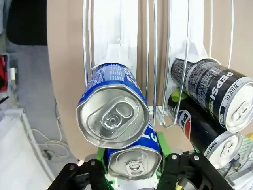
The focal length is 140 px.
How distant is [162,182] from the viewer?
0.08 meters

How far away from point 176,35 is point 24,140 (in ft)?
5.22

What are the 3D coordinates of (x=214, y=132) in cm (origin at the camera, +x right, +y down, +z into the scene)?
(9.3, 3.8, 13.0)

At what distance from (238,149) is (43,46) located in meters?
1.28

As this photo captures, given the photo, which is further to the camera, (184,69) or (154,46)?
(154,46)

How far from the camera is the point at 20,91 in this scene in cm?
110.1

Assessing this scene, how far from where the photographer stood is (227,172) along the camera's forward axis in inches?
25.86

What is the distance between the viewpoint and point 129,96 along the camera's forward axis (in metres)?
0.10

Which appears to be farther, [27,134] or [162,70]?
[27,134]

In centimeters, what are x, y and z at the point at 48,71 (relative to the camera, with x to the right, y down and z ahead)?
(-65.8, -21.6, 107.0)

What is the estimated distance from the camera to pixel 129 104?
96mm

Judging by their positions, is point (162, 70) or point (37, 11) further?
point (37, 11)

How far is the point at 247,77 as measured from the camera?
98 mm

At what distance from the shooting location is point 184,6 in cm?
18.5

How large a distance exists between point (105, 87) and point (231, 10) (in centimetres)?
29.3

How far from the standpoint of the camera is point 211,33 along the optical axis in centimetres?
20.9

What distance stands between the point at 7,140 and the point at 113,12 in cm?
138.8

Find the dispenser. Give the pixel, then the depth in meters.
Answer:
[119, 24], 0.193 meters
